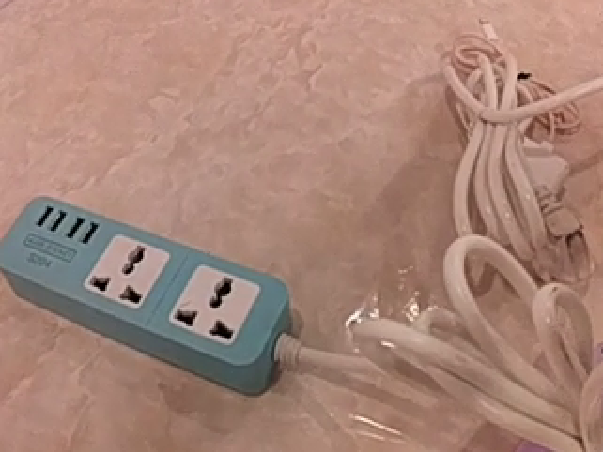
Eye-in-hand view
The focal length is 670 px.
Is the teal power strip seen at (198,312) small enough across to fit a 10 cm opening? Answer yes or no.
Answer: yes
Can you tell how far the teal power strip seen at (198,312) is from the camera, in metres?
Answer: 0.304 m
